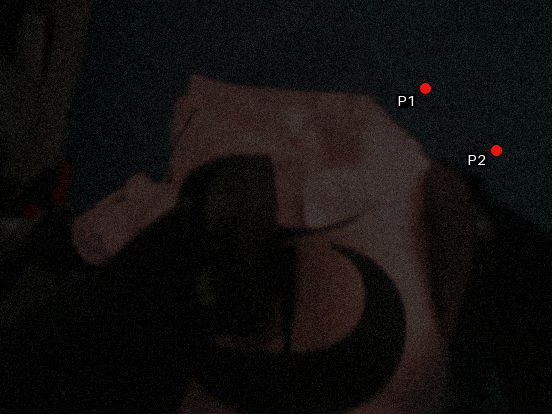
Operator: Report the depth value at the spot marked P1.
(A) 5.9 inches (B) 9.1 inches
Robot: (A)
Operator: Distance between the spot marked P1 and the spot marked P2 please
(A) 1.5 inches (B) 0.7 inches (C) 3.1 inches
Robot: (A)
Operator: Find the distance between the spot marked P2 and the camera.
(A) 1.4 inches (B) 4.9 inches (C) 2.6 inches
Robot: (B)
